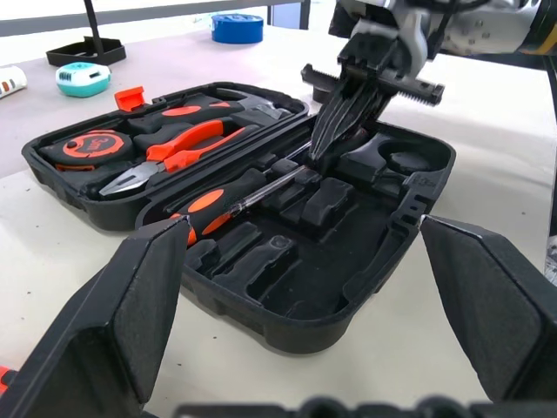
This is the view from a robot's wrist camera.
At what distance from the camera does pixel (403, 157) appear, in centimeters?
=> Approximately 29.9 cm.
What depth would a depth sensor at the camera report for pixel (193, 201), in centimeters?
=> Approximately 21.9 cm.
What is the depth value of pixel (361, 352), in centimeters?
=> Approximately 16.4 cm.
